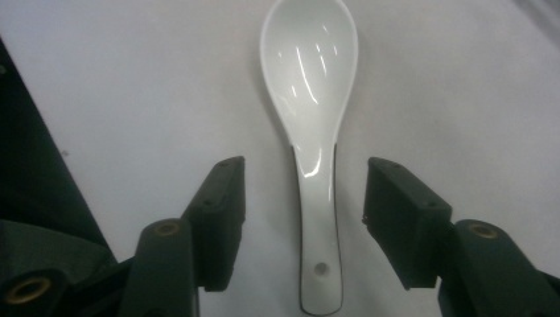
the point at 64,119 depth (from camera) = 13.5cm
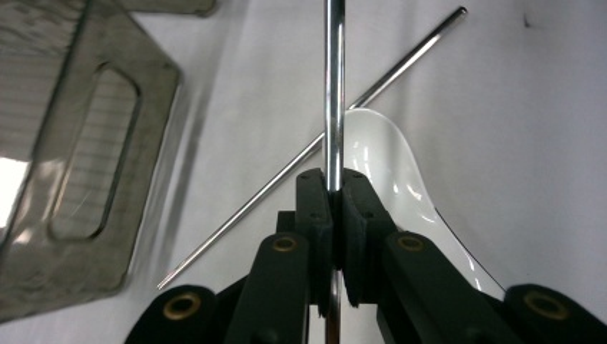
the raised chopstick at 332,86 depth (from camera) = 8.9cm
